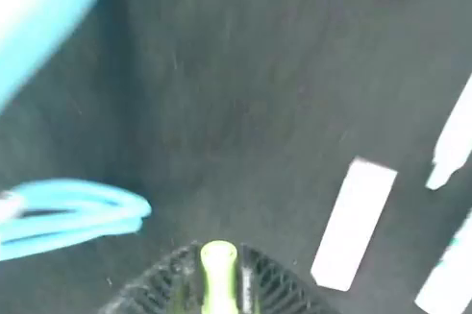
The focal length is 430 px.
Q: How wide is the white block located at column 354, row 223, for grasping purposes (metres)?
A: Looks like 0.024 m.
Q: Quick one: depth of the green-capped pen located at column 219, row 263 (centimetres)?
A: Roughly 12.2 cm.
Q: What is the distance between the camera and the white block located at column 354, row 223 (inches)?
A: Depth: 8.7 in.
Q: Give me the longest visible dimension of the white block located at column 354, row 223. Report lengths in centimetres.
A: My estimate is 6.8 cm.
